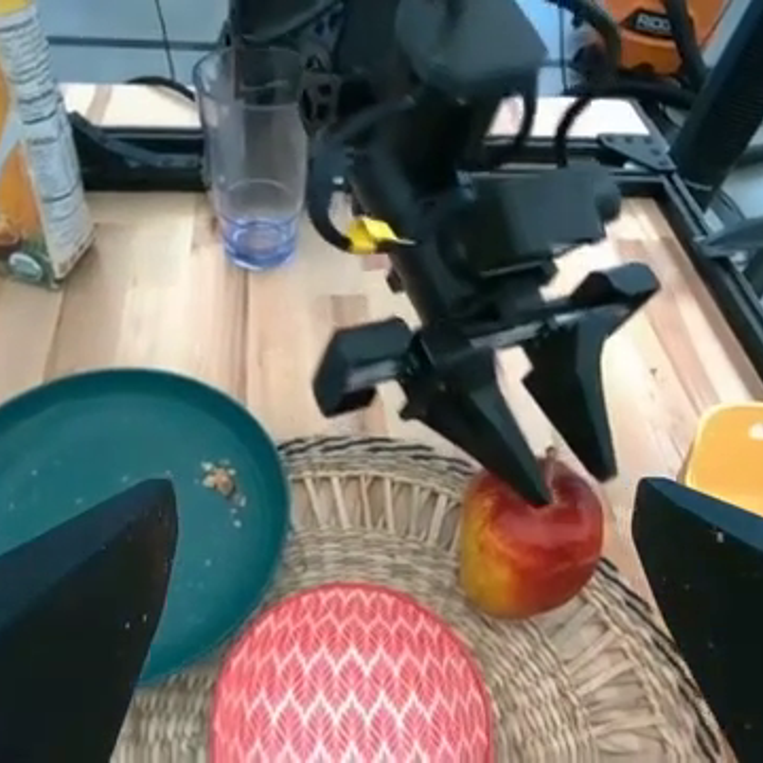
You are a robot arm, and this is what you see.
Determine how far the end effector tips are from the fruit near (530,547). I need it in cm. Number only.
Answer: 23.5
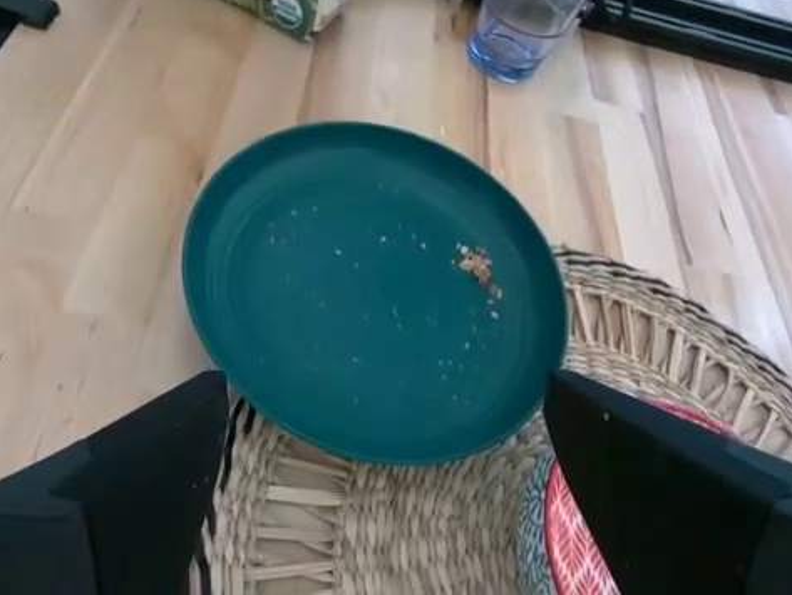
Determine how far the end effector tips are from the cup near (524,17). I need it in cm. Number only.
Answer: 38.3
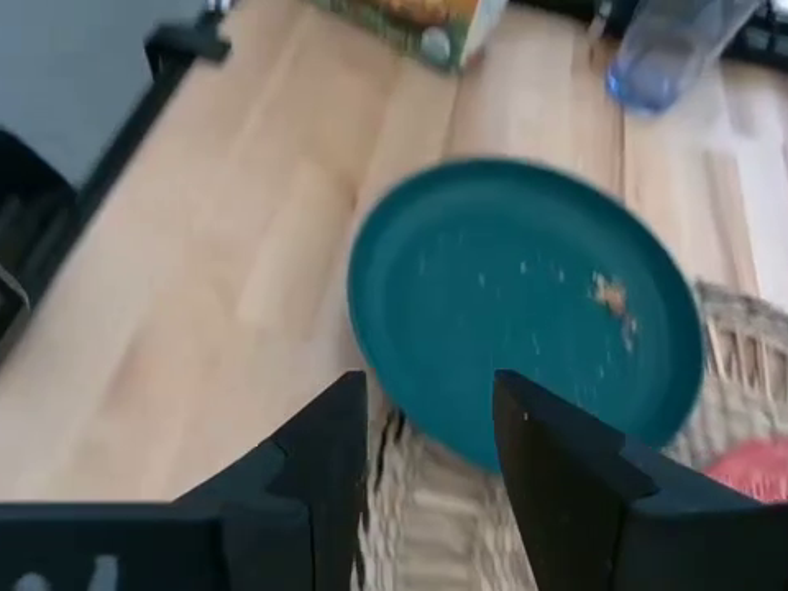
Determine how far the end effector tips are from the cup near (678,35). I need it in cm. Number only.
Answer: 40.2
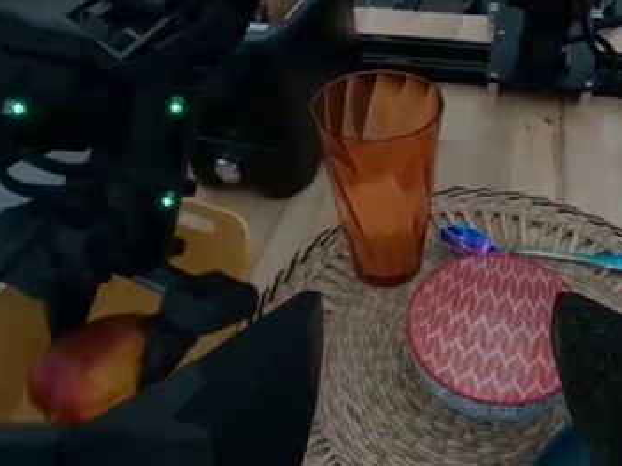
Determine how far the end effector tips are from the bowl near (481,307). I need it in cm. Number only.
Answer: 29.3
